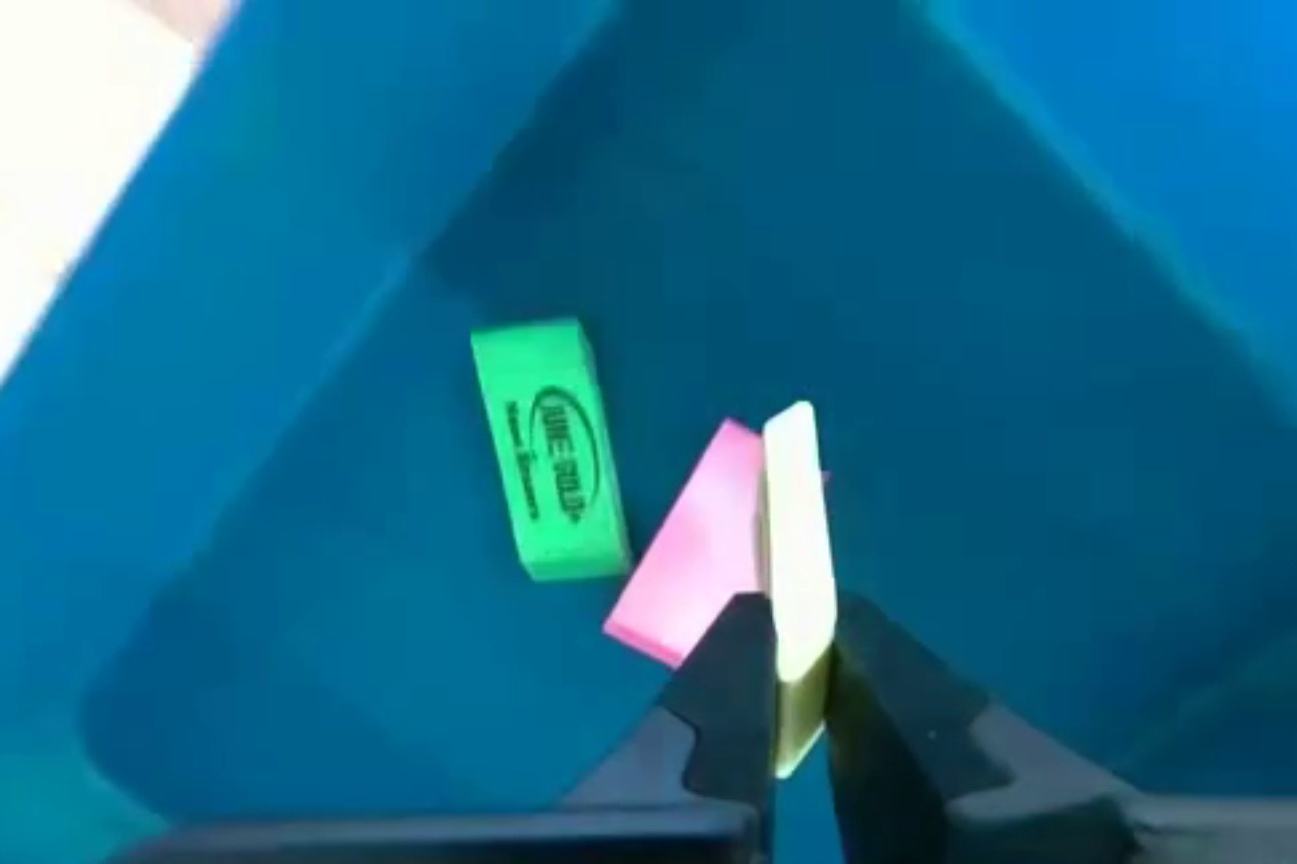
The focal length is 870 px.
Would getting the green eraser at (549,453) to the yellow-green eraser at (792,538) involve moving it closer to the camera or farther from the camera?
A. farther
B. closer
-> B. closer
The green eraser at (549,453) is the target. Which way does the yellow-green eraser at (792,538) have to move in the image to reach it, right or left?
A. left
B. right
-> A. left
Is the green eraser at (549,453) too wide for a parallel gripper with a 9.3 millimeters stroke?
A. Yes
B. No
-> A. Yes
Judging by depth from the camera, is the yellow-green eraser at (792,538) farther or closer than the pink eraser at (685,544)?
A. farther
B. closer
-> B. closer
